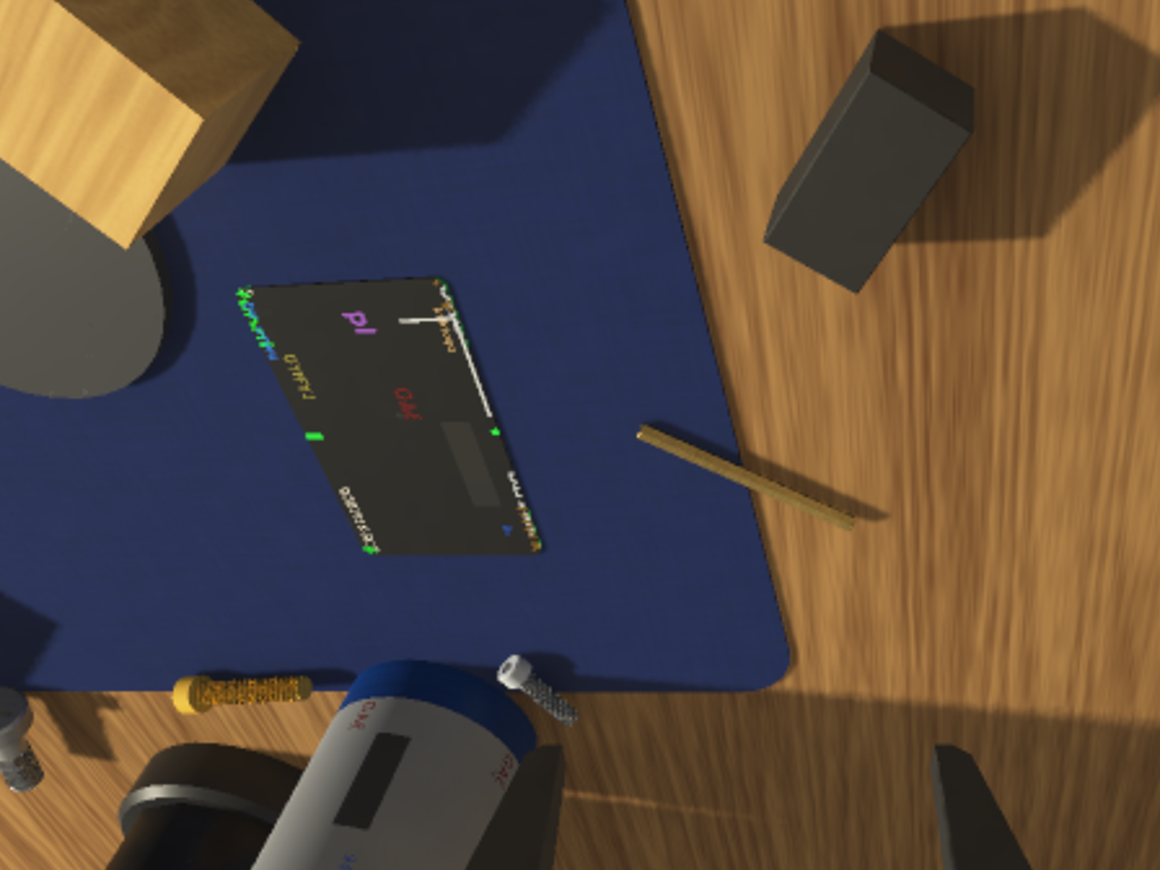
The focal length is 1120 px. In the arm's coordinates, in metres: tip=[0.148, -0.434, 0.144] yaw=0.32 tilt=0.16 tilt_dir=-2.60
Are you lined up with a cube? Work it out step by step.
Cube: at (112, 66)
Going straight down, the gripper lands at: (857, 187)
Error right in the picture ≈ -0.126 m
Error up in the picture ≈ 0.022 m
Picture right, in the arm's axes = (cos(yaw), sin(yaw)) = (cos(0.32), sin(0.32)) = (0.949, 0.315)
Picture up, in the arm's axes = (-sin(yaw), cos(yaw)) = (-0.315, 0.949)
Move = error right × picture right + error up × picture up = -0.126 × (0.949, 0.315) + 0.022 × (-0.315, 0.949) = (-0.127, -0.019) m
New position = tip + move = (0.148, -0.434) + (-0.127, -0.019) = (0.021, -0.453) m
Distance to move = √((-0.127)² + (-0.019)²) = 0.128 m
Lined up (within 0.02 m)? 0.128 ≥ 0.02, so no
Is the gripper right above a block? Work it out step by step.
Block: at (871, 161)
Going straight down, the gripper lands at: (857, 187)
Error right in the picture ≈ 0.002 m
Error up in the picture ≈ 0.005 m
Picture right, in the arm's axes = (cos(yaw), sin(yaw)) = (cos(0.32), sin(0.32)) = (0.949, 0.315)
Picture up, in the arm's axes = (-sin(yaw), cos(yaw)) = (-0.315, 0.949)
Move = error right × picture right + error up × picture up = 0.002 × (0.949, 0.315) + 0.005 × (-0.315, 0.949) = (0.000, 0.005) m
New position = tip + move = (0.148, -0.434) + (0.000, 0.005) = (0.148, -0.429) m
Distance to move = √(0.000² + 0.005²) = 0.005 m
Lined up (within 0.02 m)? 0.005 < 0.02, so yes
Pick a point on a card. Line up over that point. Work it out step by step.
Card: at (394, 412)
Going straight down, the gripper lands at: (857, 187)
Error right in the picture ≈ -0.113 m
Error up in the picture ≈ -0.076 m
Picture right, in the arm's axes = (cos(yaw), sin(yaw)) = (cos(0.32), sin(0.32)) = (0.949, 0.315)
Picture up, in the arm's axes = (-sin(yaw), cos(yaw)) = (-0.315, 0.949)
Move = error right × picture right + error up × picture up = -0.113 × (0.949, 0.315) + (-0.076) × (-0.315, 0.949) = (-0.083, -0.108) m
New position = tip + move = (0.148, -0.434) + (-0.083, -0.108) = (0.065, -0.542) m
Distance to move = √((-0.083)² + (-0.108)²) = 0.136 m
Lined up before the move (within 0.02 m)? 0.136 ≥ 0.02, so no
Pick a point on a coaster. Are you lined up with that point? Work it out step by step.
Coaster: at (19, 267)
Going straight down, the gripper lands at: (857, 187)
Error right in the picture ≈ -0.197 m
Error up in the picture ≈ -0.041 m
Picture right, in the arm's axes = (cos(yaw), sin(yaw)) = (cos(0.32), sin(0.32)) = (0.949, 0.315)
Picture up, in the arm's axes = (-sin(yaw), cos(yaw)) = (-0.315, 0.949)
Move = error right × picture right + error up × picture up = -0.197 × (0.949, 0.315) + (-0.041) × (-0.315, 0.949) = (-0.174, -0.101) m
New position = tip + move = (0.148, -0.434) + (-0.174, -0.101) = (-0.026, -0.535) m
Distance to move = √((-0.174)² + (-0.101)²) = 0.201 m
Lined up (within 0.02 m)? 0.201 ≥ 0.02, so no
